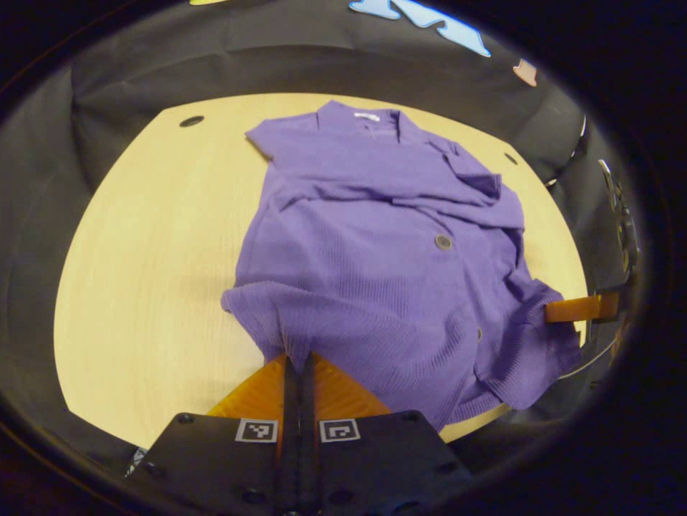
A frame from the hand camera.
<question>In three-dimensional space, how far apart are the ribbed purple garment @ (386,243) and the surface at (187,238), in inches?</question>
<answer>9.2</answer>
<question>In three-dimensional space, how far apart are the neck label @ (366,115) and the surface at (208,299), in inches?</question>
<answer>20.2</answer>
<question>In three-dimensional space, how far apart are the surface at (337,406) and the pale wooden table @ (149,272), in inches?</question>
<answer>10.0</answer>
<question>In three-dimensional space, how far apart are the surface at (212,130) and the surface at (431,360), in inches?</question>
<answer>22.8</answer>
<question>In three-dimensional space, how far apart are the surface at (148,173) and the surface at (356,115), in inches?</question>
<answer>17.9</answer>
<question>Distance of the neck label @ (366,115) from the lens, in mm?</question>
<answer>427</answer>
